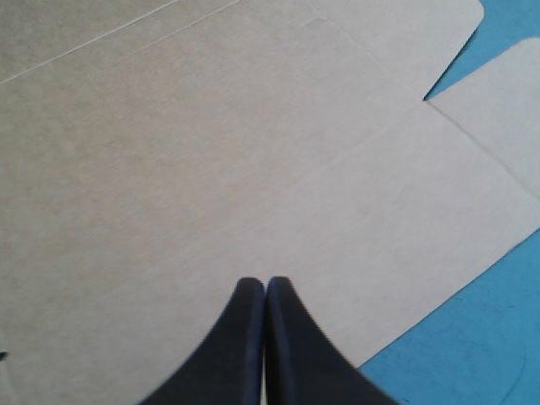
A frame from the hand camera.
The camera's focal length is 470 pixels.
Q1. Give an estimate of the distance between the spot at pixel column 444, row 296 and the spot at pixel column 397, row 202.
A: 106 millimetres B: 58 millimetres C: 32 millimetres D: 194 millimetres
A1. B

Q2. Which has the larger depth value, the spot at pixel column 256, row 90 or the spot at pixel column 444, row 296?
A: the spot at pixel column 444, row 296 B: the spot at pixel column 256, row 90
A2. B

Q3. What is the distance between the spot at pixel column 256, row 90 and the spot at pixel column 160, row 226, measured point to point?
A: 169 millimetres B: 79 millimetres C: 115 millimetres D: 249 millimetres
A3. C

